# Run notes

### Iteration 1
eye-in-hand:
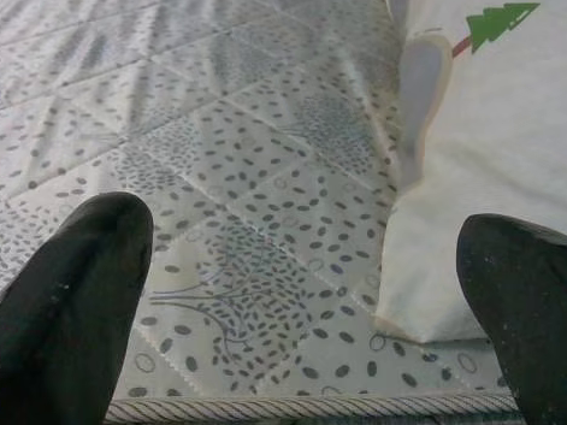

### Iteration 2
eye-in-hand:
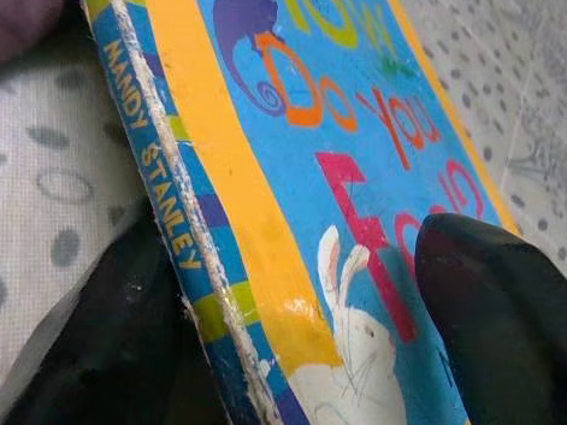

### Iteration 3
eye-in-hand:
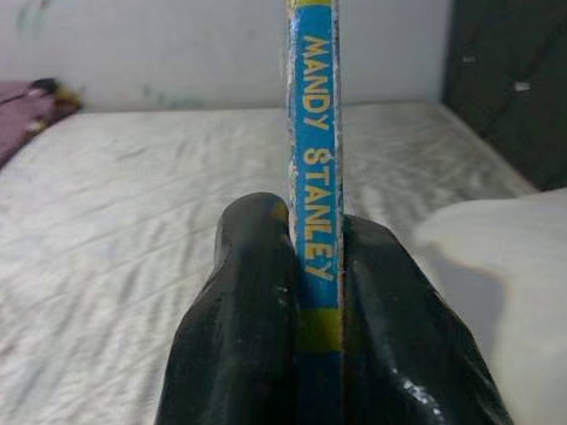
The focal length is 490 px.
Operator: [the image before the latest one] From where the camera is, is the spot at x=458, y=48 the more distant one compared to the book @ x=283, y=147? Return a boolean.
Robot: true
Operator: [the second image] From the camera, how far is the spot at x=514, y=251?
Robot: 78 mm
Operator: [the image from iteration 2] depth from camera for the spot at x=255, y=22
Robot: 116 mm
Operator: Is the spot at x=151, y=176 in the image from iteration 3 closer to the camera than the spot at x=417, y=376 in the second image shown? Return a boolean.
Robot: false
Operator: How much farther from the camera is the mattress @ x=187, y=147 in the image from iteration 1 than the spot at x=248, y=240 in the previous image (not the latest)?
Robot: 291 mm
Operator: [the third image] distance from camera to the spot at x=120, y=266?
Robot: 731 mm
